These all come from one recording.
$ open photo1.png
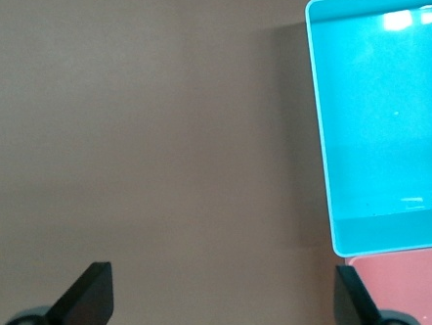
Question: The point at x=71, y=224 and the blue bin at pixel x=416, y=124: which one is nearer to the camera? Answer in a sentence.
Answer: It's the blue bin at pixel x=416, y=124.

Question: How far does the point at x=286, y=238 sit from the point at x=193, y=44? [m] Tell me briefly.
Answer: Roughly 0.324 metres in a straight line.

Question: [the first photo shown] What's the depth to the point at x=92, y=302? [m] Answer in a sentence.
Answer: It's roughly 0.140 metres from the lens.

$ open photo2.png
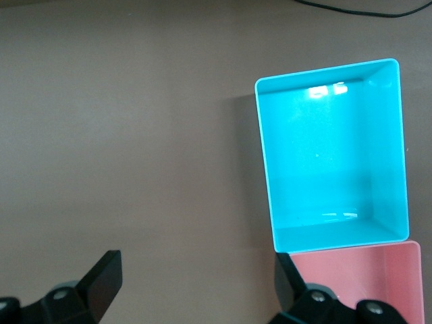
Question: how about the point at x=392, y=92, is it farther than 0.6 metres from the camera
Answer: No

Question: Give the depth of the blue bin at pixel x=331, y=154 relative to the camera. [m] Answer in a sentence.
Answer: The camera is 0.553 metres from the blue bin at pixel x=331, y=154.

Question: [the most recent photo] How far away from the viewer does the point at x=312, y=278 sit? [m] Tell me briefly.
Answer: Roughly 0.585 metres.

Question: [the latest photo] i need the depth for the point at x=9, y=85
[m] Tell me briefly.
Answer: Depth: 0.579 metres.

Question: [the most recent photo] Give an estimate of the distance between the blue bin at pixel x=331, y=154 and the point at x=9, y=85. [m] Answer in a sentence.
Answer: That's roughly 0.723 metres.

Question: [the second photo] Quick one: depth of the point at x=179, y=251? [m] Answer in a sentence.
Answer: I'd estimate 0.597 metres.

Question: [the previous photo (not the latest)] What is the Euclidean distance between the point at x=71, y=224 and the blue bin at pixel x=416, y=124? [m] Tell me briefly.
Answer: About 0.553 metres, straight-line.

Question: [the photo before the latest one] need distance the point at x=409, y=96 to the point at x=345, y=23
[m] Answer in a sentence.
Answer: It's about 0.139 metres.

